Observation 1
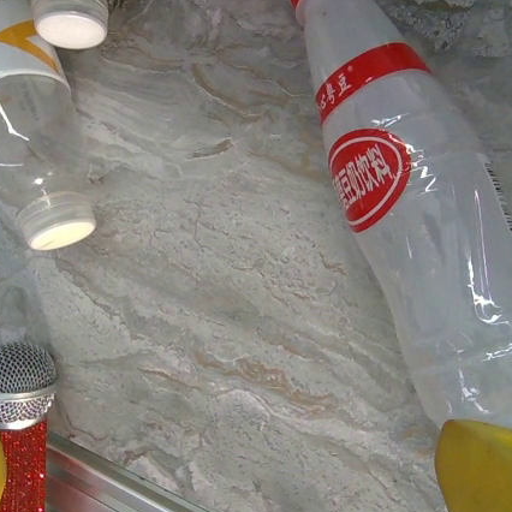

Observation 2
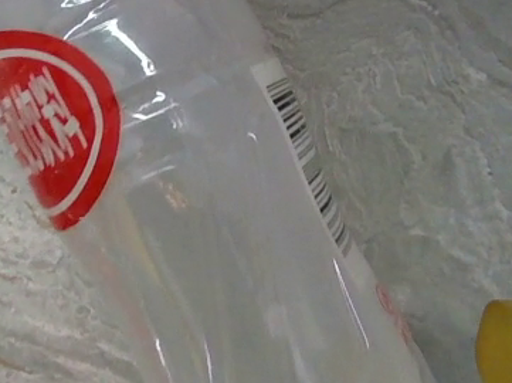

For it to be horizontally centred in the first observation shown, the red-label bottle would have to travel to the left.
